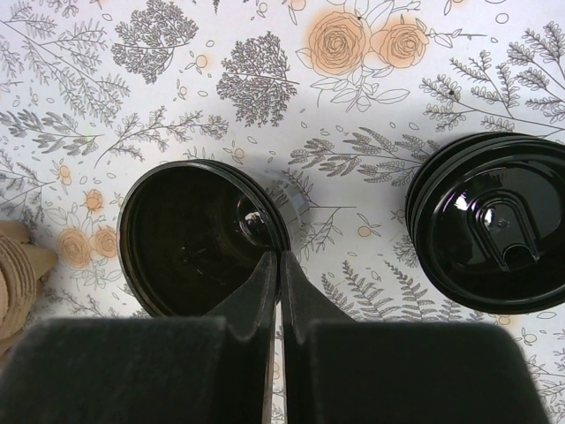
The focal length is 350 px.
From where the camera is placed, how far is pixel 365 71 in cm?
22.4

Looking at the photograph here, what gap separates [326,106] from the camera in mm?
236

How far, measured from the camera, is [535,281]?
178mm

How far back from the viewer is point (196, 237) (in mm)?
210

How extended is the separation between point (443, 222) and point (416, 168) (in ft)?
0.182

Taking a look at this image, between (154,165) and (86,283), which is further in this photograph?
(86,283)

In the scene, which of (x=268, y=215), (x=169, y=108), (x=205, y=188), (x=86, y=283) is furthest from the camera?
(x=86, y=283)

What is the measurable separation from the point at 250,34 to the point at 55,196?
23.0cm

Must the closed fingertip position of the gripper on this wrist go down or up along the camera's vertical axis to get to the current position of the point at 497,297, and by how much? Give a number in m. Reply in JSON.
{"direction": "down", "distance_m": 0.024}

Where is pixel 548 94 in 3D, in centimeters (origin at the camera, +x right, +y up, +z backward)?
(15.5, 7.1, -20.0)

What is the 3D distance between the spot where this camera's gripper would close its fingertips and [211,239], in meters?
0.079

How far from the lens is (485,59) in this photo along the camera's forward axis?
20.5cm

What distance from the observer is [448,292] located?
0.183 metres

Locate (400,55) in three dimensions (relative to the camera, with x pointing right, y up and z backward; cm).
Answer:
(7.4, 10.1, -21.7)

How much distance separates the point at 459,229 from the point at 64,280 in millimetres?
347

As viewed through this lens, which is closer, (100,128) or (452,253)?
(452,253)

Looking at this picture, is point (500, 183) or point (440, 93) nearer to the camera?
point (500, 183)

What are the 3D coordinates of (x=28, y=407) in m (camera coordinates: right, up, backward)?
(-0.021, -0.016, -0.029)

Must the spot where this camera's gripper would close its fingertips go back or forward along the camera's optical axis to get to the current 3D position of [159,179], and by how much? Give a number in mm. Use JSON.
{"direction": "forward", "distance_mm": 23}

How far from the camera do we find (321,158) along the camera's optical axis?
0.243 m

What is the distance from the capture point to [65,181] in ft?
1.017

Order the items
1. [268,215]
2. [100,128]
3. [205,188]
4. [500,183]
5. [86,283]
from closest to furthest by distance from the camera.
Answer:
1. [268,215]
2. [500,183]
3. [205,188]
4. [100,128]
5. [86,283]

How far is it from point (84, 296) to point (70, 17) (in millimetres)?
245

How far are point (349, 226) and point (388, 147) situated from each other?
6.1cm

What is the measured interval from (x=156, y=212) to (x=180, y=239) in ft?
0.077

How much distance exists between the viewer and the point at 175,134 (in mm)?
271

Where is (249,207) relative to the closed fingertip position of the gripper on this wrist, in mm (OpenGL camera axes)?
(-20, 25, -78)
